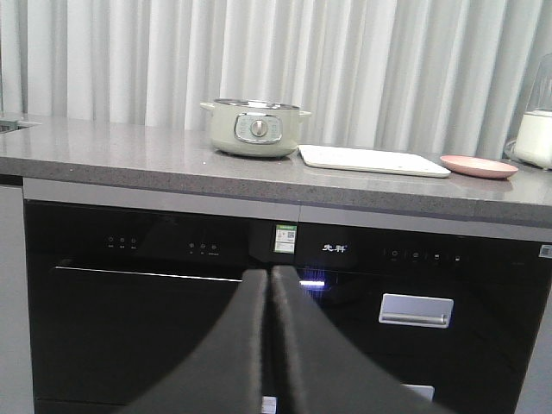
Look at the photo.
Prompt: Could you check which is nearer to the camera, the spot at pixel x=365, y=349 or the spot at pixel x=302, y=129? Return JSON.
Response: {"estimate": "spot at pixel x=365, y=349"}

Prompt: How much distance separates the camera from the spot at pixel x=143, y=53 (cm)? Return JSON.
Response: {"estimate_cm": 149}

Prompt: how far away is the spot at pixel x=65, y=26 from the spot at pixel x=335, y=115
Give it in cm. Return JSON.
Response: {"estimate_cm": 96}

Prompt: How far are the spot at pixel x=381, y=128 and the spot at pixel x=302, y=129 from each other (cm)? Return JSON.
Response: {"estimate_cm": 28}

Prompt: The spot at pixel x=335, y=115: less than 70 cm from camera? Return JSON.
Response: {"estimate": false}

